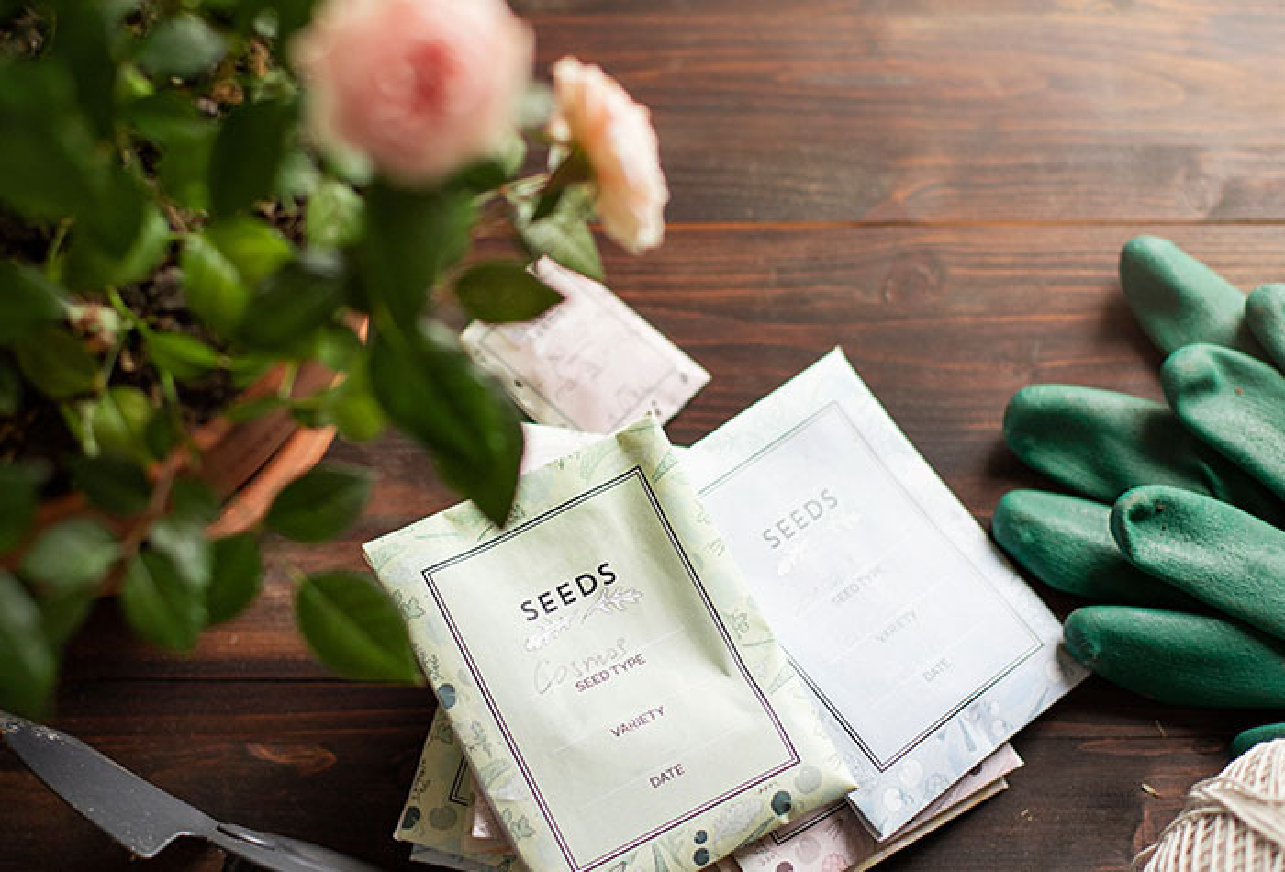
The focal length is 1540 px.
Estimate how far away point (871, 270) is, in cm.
49.1
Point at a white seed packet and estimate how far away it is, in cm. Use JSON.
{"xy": [878, 588], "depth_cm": 44.9}
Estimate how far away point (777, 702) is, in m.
0.42
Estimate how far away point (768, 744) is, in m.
0.41
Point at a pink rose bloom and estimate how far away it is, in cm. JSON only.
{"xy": [614, 151], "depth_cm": 28.0}
